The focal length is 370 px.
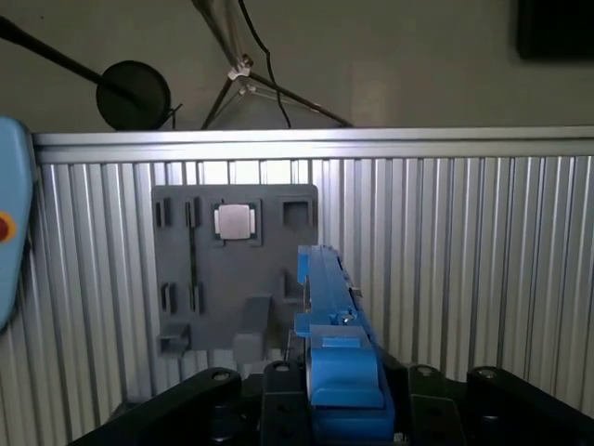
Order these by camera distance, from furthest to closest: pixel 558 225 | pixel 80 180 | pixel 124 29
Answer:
pixel 124 29
pixel 558 225
pixel 80 180

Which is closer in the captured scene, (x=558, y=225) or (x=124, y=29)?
(x=558, y=225)

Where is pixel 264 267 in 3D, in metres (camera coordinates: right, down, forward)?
(-0.040, 0.049, 0.468)

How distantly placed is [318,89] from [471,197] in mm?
868

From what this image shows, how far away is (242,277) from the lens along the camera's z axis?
0.469 m

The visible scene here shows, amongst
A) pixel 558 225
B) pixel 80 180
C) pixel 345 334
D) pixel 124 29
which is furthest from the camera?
pixel 124 29

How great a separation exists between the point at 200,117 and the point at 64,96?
0.453m

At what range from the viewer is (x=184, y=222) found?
452 millimetres

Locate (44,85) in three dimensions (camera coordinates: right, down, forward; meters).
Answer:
(-0.833, -0.472, 1.199)

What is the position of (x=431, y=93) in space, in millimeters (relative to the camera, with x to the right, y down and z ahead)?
(455, -456, 1236)

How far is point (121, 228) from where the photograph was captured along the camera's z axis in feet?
1.513

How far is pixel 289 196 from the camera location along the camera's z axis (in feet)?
1.495

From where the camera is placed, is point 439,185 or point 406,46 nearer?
point 439,185

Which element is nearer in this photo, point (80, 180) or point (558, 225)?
point (80, 180)

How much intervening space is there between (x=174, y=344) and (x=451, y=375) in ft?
1.221

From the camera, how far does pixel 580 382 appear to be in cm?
50.9

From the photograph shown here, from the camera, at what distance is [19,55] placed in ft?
3.894

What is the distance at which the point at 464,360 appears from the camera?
0.497 metres

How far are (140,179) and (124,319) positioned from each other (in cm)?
18.0

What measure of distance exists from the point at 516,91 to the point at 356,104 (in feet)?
1.817

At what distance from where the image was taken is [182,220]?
45.2cm

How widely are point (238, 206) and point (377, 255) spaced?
0.189m

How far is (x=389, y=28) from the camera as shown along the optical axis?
3.973 ft
